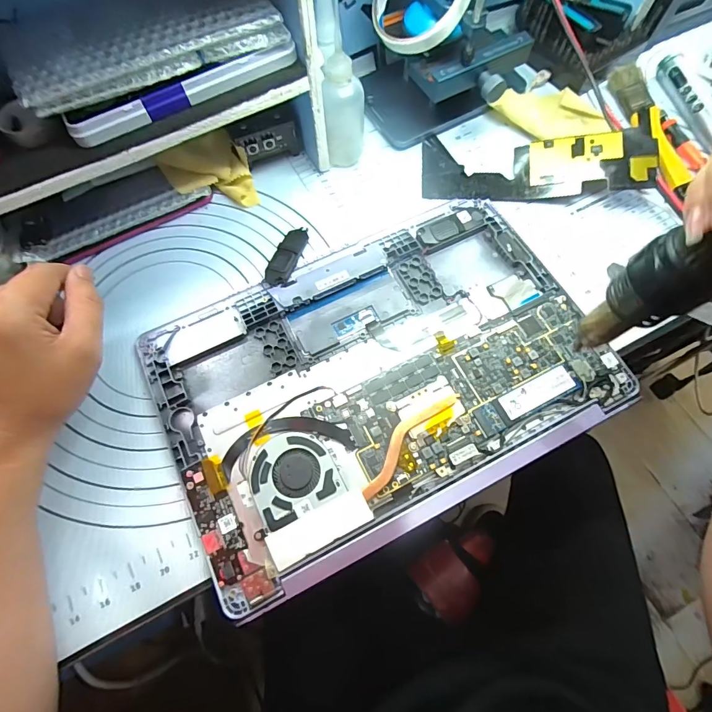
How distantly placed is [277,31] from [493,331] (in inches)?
10.35

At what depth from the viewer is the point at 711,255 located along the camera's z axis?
190 mm

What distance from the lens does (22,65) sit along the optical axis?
25.0 centimetres

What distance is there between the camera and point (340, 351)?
325 mm

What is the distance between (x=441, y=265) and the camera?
0.350 meters

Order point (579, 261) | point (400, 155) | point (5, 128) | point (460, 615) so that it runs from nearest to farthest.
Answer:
1. point (5, 128)
2. point (579, 261)
3. point (400, 155)
4. point (460, 615)

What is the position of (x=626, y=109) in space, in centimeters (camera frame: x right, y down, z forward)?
(26.9, -24.5, 40.7)

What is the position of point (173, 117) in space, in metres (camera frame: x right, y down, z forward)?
(-0.128, -0.167, 0.287)

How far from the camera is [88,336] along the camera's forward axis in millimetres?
263

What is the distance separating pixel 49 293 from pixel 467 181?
34.6 cm

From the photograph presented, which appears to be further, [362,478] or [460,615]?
[460,615]

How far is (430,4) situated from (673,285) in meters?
0.299

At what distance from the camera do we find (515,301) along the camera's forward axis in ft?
1.092

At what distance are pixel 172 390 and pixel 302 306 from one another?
119mm

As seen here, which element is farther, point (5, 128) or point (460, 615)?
point (460, 615)

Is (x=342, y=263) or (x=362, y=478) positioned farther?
(x=342, y=263)

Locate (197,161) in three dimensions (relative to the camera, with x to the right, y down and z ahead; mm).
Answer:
(-139, -171, 361)

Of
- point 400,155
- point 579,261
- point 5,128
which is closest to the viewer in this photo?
point 5,128

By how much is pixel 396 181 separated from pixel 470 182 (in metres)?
0.069

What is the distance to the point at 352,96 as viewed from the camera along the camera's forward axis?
1.122 ft

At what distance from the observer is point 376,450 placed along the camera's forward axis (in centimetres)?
29.2

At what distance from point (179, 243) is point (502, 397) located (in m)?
0.301

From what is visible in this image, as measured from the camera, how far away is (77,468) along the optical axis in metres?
0.294
